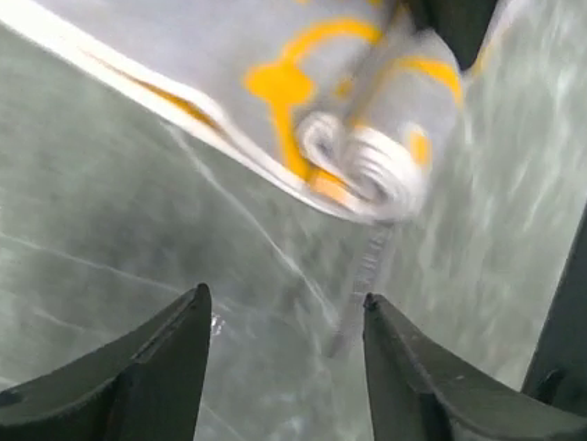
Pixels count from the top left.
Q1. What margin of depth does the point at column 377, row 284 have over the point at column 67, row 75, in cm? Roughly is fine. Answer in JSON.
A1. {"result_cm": 5}

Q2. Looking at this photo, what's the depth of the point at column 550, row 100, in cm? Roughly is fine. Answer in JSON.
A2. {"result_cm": 30}

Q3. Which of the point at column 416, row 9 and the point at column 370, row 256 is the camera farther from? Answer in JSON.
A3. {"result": "point at column 370, row 256"}

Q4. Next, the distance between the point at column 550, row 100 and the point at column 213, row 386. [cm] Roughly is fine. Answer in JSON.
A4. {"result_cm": 23}

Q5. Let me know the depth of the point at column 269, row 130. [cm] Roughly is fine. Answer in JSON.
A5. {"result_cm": 22}

